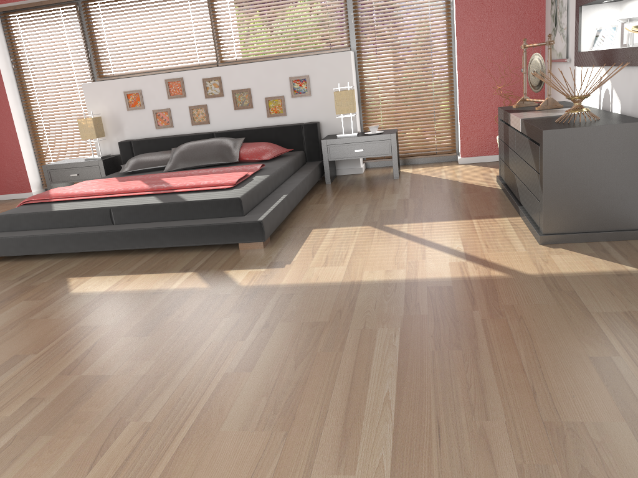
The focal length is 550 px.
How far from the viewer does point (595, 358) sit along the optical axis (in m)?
1.83

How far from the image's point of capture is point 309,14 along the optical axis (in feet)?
18.2

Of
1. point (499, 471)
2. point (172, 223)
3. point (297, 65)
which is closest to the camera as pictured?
point (499, 471)

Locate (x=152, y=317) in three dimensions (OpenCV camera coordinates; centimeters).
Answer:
(-78, 37, 259)

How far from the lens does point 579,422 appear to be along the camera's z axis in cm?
153

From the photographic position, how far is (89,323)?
2.59 meters

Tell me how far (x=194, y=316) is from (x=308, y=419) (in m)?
1.03

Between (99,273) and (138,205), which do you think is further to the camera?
(138,205)

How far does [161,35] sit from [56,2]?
3.88 feet

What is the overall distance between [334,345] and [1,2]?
232 inches

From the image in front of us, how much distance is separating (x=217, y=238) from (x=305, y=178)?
4.71 feet

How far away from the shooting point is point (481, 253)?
2945 millimetres

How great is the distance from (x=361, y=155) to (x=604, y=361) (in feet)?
11.9

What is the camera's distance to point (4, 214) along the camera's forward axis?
3873mm

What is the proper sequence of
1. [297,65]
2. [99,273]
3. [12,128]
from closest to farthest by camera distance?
[99,273] → [297,65] → [12,128]

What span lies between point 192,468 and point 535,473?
2.93 feet

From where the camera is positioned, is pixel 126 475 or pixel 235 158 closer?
pixel 126 475

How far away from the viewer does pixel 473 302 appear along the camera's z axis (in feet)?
7.72

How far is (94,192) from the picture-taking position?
410 cm

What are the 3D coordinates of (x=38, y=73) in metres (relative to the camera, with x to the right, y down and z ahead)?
(-3.17, -1.87, 6.25)

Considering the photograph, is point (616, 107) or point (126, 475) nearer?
point (126, 475)

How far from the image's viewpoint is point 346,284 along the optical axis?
8.93ft

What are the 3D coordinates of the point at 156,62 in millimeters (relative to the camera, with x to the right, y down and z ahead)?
(-1764, -1912, 5982)
